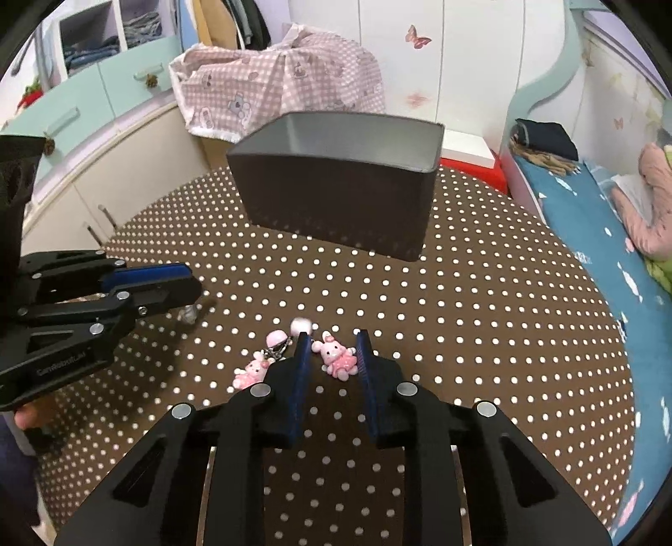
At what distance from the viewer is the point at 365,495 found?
89 mm

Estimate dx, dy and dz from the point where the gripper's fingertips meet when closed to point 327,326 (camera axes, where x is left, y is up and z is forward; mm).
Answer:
(3, 10, 19)

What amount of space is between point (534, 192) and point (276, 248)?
3.326 feet

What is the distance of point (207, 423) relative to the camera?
65 millimetres

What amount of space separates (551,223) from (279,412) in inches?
36.72

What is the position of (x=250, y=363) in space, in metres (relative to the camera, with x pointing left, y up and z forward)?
(0.043, -0.045, 0.131)

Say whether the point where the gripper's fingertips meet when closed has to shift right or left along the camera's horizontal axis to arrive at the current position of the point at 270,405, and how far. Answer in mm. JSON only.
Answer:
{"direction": "left", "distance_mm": 21}

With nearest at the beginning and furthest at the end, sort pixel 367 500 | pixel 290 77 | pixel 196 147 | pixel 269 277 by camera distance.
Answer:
pixel 367 500, pixel 269 277, pixel 290 77, pixel 196 147

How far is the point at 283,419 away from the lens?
0.231 ft

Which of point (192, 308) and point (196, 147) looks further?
point (196, 147)

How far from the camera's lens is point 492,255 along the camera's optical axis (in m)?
0.168

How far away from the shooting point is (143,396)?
12.4cm

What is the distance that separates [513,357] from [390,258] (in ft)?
0.344

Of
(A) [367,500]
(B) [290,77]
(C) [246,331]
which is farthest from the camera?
(B) [290,77]

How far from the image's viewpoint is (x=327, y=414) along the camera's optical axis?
0.384 ft

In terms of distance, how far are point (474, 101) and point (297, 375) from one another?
146.4 cm

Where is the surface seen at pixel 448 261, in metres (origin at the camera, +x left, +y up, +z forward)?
(-0.082, 0.013, 0.169)

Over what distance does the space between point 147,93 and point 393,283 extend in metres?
1.038

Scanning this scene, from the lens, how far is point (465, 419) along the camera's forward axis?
65mm

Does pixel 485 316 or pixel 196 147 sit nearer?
pixel 485 316

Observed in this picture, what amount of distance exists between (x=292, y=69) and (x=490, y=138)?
1119 mm

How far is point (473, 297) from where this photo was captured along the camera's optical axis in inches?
5.86

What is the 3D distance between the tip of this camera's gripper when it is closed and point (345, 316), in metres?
0.028

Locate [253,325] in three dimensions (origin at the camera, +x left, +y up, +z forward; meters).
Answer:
(0.047, -0.028, 0.153)

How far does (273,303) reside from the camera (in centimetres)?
16.1

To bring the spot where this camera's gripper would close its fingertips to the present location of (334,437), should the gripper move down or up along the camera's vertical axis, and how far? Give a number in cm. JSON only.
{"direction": "down", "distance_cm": 4.0}

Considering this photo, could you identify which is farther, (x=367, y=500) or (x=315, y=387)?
(x=315, y=387)
